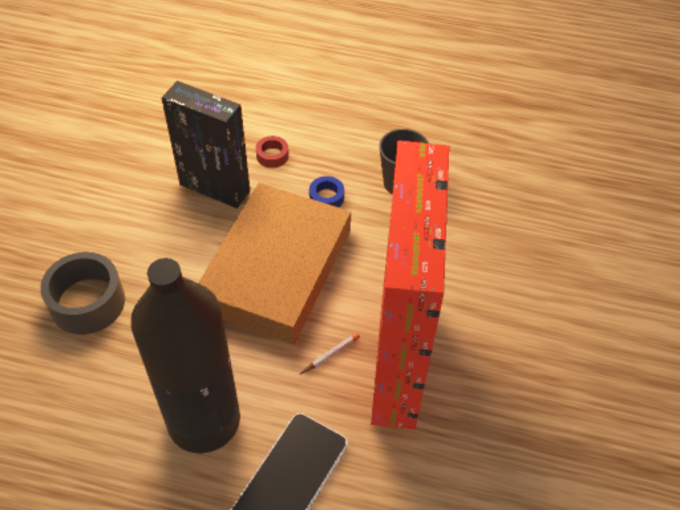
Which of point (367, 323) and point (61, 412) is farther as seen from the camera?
point (367, 323)

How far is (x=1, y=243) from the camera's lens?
1.16 meters

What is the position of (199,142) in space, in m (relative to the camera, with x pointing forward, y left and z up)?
(1.117, 0.188, 0.151)

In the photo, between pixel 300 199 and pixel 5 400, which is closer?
pixel 5 400

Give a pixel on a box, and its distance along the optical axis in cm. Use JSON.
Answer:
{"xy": [207, 142], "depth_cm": 110.9}

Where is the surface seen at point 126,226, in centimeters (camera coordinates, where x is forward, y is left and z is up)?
(117.7, 30.1, 4.0)

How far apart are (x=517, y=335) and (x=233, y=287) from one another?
374 mm

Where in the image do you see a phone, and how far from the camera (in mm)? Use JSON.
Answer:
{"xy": [287, 484], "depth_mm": 952}

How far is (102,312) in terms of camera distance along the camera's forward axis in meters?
1.05

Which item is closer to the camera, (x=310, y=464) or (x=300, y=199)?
(x=310, y=464)

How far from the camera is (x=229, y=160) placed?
43.93 inches

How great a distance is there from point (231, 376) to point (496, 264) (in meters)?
0.42

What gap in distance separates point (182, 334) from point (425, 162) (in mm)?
300

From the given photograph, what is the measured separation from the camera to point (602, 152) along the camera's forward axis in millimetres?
1277

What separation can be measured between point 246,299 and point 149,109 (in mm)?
427

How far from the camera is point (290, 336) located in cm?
105.4

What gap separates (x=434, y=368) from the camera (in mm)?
1051

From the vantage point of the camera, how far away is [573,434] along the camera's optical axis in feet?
3.28

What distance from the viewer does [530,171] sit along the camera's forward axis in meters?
1.25
